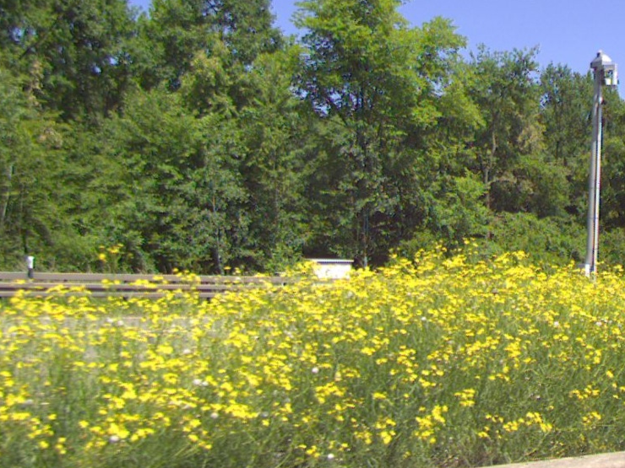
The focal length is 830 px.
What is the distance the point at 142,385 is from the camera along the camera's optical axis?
2.78 metres

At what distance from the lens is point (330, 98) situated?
35933mm

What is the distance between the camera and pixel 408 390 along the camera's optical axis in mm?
2876

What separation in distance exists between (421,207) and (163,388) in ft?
106

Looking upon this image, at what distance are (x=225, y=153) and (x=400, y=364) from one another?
1200 inches

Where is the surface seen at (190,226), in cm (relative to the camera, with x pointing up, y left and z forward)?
(25, 453, 3283)

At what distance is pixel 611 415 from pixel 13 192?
27.3 m

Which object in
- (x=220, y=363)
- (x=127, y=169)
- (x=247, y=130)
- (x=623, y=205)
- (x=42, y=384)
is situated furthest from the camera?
(x=623, y=205)

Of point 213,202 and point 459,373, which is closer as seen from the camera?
point 459,373

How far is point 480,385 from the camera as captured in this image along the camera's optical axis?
3.12m

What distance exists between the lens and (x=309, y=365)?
9.18 ft

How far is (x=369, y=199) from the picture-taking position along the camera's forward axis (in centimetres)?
3359

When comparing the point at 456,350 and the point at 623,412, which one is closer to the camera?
the point at 456,350

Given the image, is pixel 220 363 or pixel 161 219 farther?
pixel 161 219

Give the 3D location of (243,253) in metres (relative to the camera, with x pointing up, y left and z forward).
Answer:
(-0.76, 2.57, 33.40)

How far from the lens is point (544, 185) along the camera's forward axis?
42.4m

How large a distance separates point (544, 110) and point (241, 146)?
51323 millimetres

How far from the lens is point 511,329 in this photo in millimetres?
3274

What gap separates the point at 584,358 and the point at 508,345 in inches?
11.7

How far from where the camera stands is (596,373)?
3379 mm

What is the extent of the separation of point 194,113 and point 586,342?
109 ft

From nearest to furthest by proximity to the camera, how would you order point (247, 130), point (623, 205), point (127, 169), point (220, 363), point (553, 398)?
1. point (220, 363)
2. point (553, 398)
3. point (247, 130)
4. point (127, 169)
5. point (623, 205)

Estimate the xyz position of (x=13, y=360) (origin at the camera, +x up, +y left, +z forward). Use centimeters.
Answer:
(-37, 89, 266)
